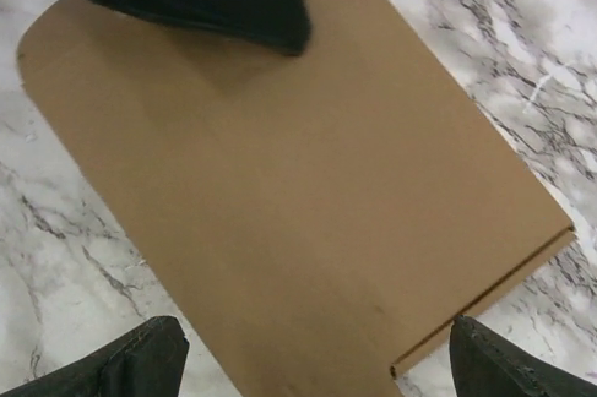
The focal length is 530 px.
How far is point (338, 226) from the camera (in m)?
0.202
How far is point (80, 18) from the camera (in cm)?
20.8
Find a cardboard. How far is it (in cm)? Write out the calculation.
Location: (335, 212)
Edge pixels: (164, 285), (451, 79)
Apparent size = √((451 − 164)² + (285 − 79)²) = 353 px
Actual size ≈ 13.8 cm
Depth = focal length × actual size ÷ apparent size = 530 × 13.8 ÷ 353 = 20.7 cm
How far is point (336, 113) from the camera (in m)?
0.208
